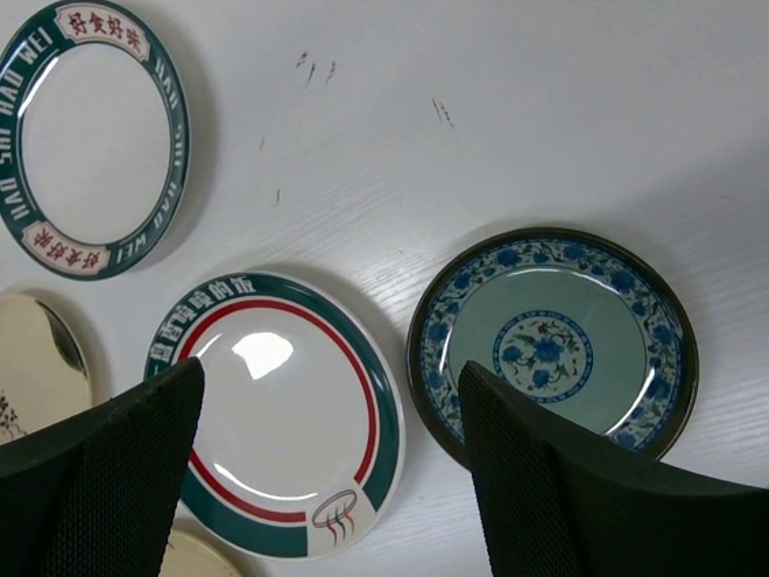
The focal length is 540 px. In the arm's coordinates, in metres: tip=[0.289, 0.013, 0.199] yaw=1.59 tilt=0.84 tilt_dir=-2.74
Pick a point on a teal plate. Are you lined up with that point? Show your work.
Teal plate: at (554, 308)
Spot straight below the gripper: (461, 302)
Offset right in the picture ~ 0.051 m
Offset up in the picture ~ -0.002 m
Picture right, in the arm's axes = (cos(yaw), sin(yaw)) = (cos(1.59), sin(1.59)) = (-0.019, 1.000)
Picture up, in the arm's axes = (-sin(yaw), cos(yaw)) = (-1.000, -0.019)
Move = offset right * picture right + offset up * picture up = 0.051 * (-0.019, 1.000) + (-0.002) * (-1.000, -0.019) = (0.001, 0.051) m
Target = tip + move = (0.289, 0.013) + (0.001, 0.051) = (0.290, 0.064) m
Distance to move = sqrt(0.001**2 + 0.051**2) = 0.051 m
Lined up (within 0.02 m)? 0.051 >= 0.02, so no
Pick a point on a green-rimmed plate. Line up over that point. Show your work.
Green-rimmed plate: at (297, 454)
Spot straight below the gripper: (461, 302)
Offset right in the picture ~ -0.110 m
Offset up in the picture ~ -0.111 m
Picture right, in the arm's axes = (cos(yaw), sin(yaw)) = (cos(1.59), sin(1.59)) = (-0.019, 1.000)
Picture up, in the arm's axes = (-sin(yaw), cos(yaw)) = (-1.000, -0.019)
Move = offset right * picture right + offset up * picture up = -0.110 * (-0.019, 1.000) + (-0.111) * (-1.000, -0.019) = (0.113, -0.108) m
Target = tip + move = (0.289, 0.013) + (0.113, -0.108) = (0.402, -0.095) m
Distance to move = sqrt(0.113**2 + (-0.108)**2) = 0.156 m
Lined up to begin with (within 0.02 m)? 0.156 >= 0.02, so no
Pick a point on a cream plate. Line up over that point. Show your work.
Cream plate: at (27, 379)
Spot straight below the gripper: (461, 302)
Offset right in the picture ~ -0.374 m
Offset up in the picture ~ -0.084 m
Picture right, in the arm's axes = (cos(yaw), sin(yaw)) = (cos(1.59), sin(1.59)) = (-0.019, 1.000)
Picture up, in the arm's axes = (-sin(yaw), cos(yaw)) = (-1.000, -0.019)
Move = offset right * picture right + offset up * picture up = -0.374 * (-0.019, 1.000) + (-0.084) * (-1.000, -0.019) = (0.091, -0.372) m
Target = tip + move = (0.289, 0.013) + (0.091, -0.372) = (0.380, -0.359) m
Distance to move = sqrt(0.091**2 + (-0.372)**2) = 0.383 m
Lined up to begin with (within 0.02 m)? 0.383 >= 0.02, so no
